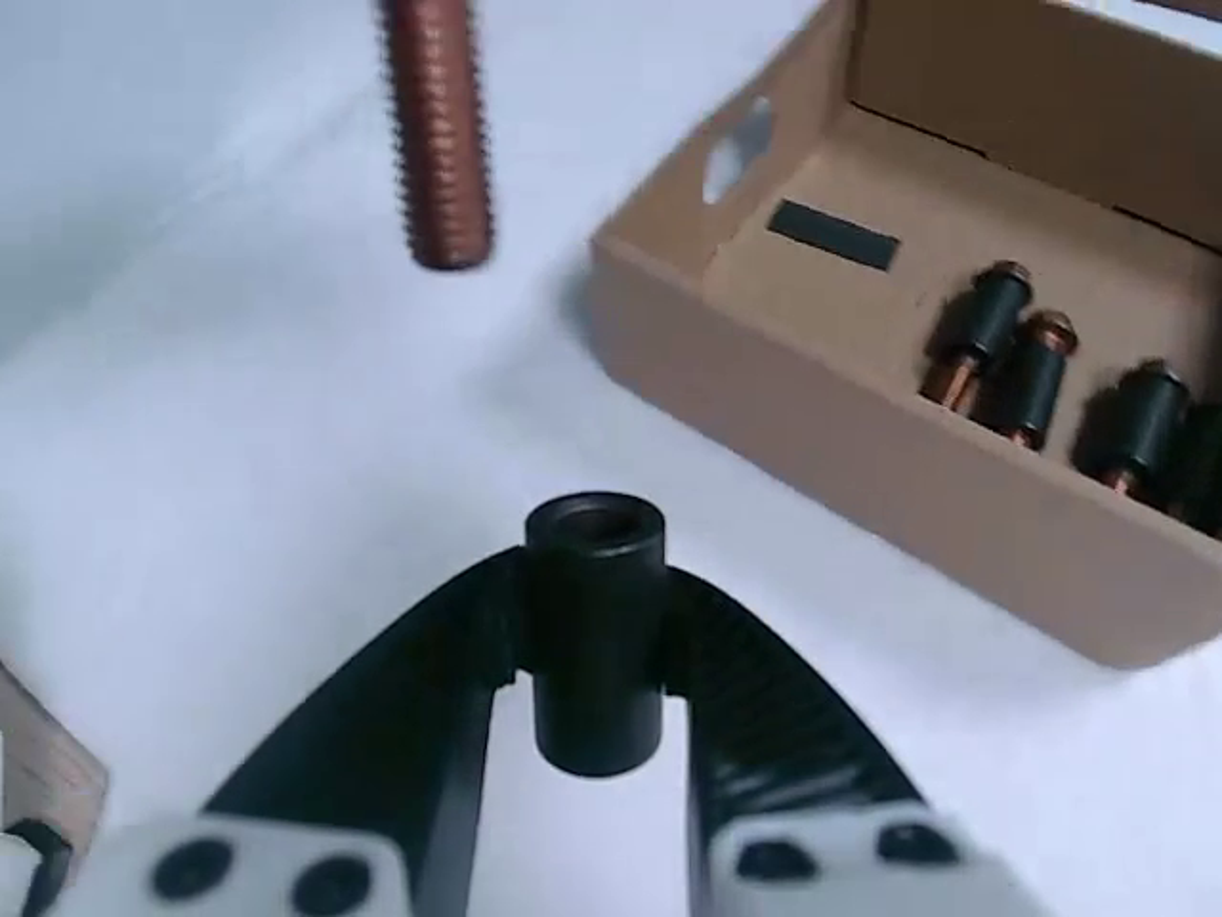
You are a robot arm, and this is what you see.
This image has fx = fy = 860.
### how wide the black sleeve is, in centimetres? A rough figure will do. Return JSON.
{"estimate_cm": 2}

### Sanity check: how long is the black sleeve really, in centimetres? A rough figure will do. Return JSON.
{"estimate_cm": 4}

### Depth reading at the black sleeve, in centimetres? A rough figure will do. Return JSON.
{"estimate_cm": 13}

